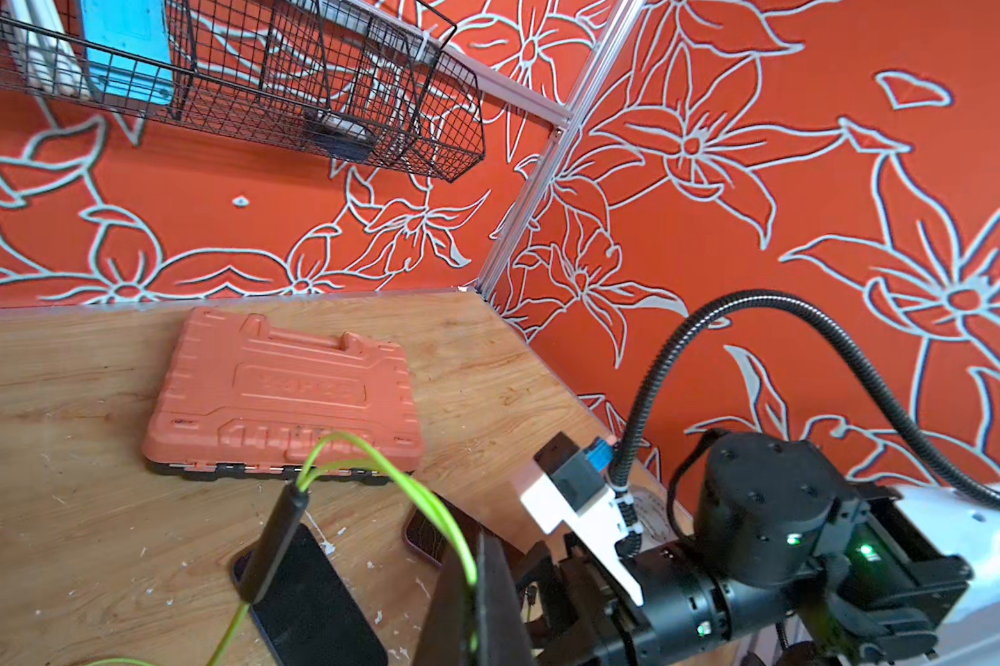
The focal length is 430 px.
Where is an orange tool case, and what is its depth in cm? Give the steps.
Position in the image: (260, 387)
Opposite edges: (161, 388), (418, 420)
Span in pixels = √((418 - 161)² + (420 - 388)²) = 259 px
True span ≈ 26.4 cm
Distance from the camera = focal length × true span / span in pixels = 430 × 26.4 / 259 = 43.8 cm
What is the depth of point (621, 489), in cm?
25.2
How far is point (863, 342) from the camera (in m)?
0.61
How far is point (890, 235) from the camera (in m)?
0.58
